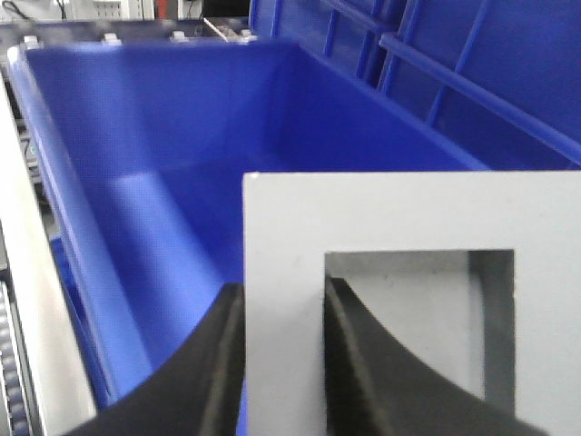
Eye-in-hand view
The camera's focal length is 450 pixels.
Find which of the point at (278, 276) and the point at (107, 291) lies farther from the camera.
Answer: point at (107, 291)
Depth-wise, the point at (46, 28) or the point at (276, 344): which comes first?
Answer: point at (276, 344)
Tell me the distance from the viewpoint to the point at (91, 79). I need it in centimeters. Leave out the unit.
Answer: 47
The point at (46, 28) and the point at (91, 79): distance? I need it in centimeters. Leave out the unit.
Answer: 52
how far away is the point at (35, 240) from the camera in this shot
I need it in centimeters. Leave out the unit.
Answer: 38
